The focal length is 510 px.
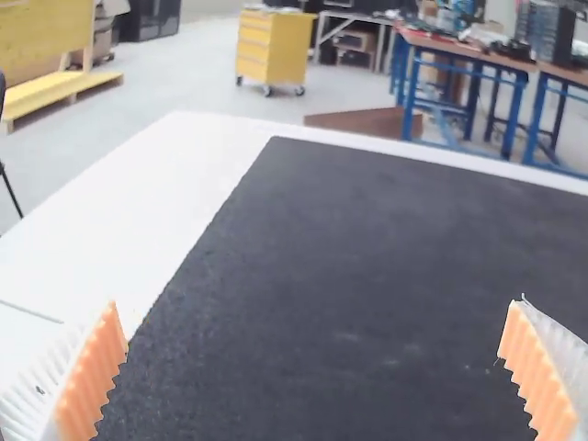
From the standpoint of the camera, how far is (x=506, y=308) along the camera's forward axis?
0.52 m

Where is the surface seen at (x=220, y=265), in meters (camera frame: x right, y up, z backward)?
(-0.101, -0.038, -0.521)

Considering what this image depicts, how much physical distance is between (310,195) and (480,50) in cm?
244.6

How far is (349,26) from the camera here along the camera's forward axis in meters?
6.83

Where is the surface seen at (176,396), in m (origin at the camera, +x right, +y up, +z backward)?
(-0.104, -0.124, -0.346)

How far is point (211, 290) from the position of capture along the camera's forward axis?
18.86 inches

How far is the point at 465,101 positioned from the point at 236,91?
2.40 meters

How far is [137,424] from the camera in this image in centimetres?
31.3

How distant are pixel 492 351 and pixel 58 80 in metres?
4.90

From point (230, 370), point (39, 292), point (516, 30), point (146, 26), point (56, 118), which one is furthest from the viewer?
point (146, 26)

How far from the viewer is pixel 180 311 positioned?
0.44 m

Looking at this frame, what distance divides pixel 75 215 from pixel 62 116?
3.61 metres

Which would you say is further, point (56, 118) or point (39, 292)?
point (56, 118)

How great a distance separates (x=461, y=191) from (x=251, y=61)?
428.9 cm

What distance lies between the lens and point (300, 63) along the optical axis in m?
4.79

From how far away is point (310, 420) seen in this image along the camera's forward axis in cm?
34.7

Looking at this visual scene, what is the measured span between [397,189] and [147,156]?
16.42 inches

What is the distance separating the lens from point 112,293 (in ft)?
1.53

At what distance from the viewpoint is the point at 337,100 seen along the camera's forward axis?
16.090 ft

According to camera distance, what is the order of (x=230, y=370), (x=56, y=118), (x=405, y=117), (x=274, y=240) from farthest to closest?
(x=56, y=118)
(x=405, y=117)
(x=274, y=240)
(x=230, y=370)

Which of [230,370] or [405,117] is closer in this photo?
[230,370]

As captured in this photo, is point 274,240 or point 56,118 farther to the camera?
point 56,118

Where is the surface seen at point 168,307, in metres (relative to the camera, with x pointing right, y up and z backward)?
(-0.136, -0.071, -0.443)
